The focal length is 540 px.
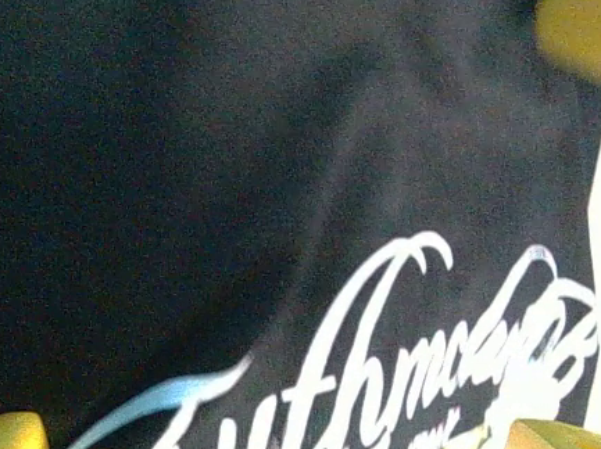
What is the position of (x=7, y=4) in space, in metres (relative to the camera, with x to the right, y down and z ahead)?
(-0.044, -0.033, 0.078)

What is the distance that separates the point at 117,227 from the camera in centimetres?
9.5

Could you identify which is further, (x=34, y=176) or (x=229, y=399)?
(x=229, y=399)

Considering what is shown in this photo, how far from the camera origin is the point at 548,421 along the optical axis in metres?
0.086

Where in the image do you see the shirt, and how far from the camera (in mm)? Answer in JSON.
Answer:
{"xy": [170, 165], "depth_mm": 100}

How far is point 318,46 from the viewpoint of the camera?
118mm

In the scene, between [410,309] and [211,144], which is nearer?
[211,144]

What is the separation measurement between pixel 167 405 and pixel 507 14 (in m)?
0.137

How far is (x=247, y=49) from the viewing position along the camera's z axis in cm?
10.7

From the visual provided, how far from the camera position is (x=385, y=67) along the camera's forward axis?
131mm

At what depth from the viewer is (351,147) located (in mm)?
126

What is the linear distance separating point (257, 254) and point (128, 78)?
1.70 inches

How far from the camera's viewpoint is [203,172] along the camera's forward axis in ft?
0.342

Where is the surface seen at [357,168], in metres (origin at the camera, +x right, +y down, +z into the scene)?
(0.013, -0.013, 0.129)

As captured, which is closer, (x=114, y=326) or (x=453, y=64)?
(x=114, y=326)

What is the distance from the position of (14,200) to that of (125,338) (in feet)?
0.103

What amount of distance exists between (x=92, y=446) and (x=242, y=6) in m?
0.087

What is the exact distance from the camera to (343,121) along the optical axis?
12.3 centimetres
